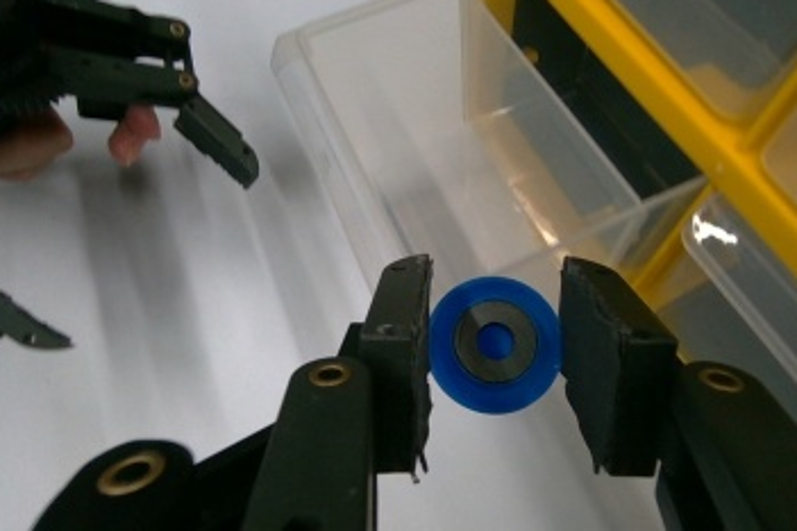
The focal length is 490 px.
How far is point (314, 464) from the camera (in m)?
0.053
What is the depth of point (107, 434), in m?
0.214
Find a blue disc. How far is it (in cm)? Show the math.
Location: (496, 332)
Opposite edges: (495, 277), (495, 411)
Size in pixels = 411 - 277 = 134 px
Physical size ~ 2.4 cm
Depth = focal length * physical size / size in pixels = 490 * 2.4 / 134 = 8.8 cm
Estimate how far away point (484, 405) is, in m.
0.087
